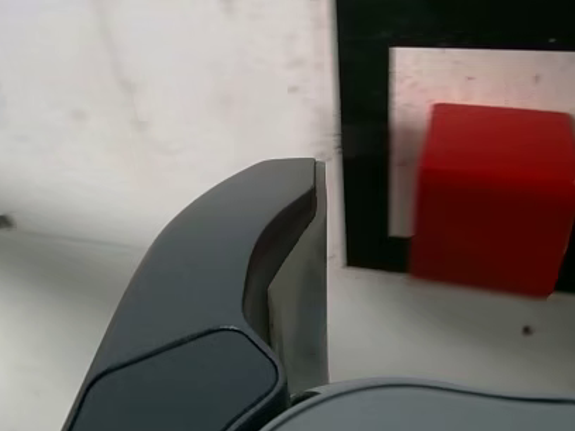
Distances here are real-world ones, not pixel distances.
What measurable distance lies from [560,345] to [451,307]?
0.144 feet

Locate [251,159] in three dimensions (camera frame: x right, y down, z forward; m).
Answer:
(-0.013, -0.020, 0.201)

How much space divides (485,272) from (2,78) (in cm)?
18.8

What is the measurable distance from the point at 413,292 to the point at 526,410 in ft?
0.522

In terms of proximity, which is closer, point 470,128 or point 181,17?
point 470,128

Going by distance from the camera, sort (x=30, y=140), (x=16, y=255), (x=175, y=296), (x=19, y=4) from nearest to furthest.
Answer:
(x=175, y=296) → (x=19, y=4) → (x=30, y=140) → (x=16, y=255)

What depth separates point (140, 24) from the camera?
0.601 ft

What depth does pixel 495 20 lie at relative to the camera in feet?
0.491

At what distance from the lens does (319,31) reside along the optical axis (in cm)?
16.7

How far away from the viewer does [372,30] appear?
162 millimetres

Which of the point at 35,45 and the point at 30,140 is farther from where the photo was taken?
the point at 30,140

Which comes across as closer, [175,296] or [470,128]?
[175,296]

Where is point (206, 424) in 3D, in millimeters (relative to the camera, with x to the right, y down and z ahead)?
(-9, 25, 64)

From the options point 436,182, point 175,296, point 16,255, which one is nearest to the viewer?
point 175,296

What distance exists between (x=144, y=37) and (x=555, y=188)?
0.445 feet

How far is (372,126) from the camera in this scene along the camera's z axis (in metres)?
0.179

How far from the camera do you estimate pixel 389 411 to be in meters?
0.060

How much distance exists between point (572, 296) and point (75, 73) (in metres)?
0.197

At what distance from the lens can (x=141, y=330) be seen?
0.255 feet

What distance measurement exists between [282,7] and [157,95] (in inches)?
2.27

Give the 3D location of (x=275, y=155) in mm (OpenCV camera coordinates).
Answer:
(-4, -21, 197)

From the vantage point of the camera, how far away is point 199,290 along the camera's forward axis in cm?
8.2

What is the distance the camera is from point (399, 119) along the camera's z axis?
0.573 feet
